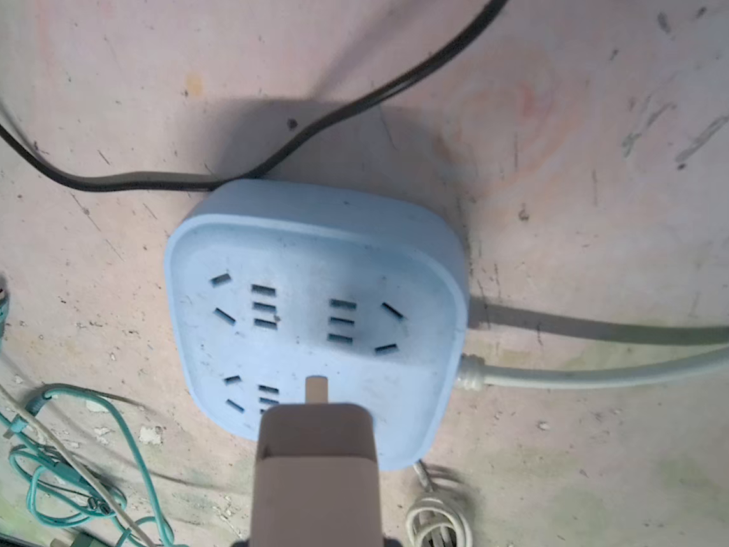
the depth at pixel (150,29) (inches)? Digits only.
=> 5.0
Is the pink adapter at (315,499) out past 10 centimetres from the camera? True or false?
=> False
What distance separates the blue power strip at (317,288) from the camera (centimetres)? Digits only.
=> 12.6
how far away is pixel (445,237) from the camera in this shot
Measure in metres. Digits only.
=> 0.130
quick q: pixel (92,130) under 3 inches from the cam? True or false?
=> False
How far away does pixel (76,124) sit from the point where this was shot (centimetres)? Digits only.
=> 14.5
